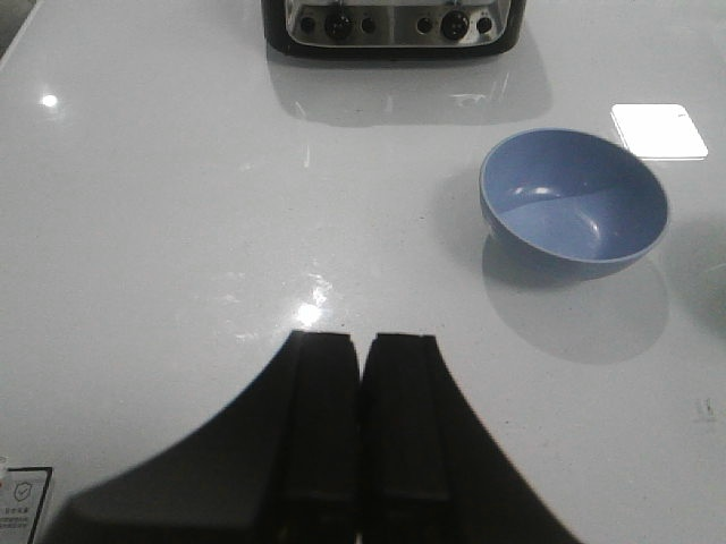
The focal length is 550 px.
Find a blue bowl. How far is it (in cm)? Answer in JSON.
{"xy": [573, 204], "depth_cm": 46.3}
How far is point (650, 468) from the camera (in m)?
0.341
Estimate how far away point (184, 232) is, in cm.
44.7
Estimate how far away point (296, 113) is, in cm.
54.2
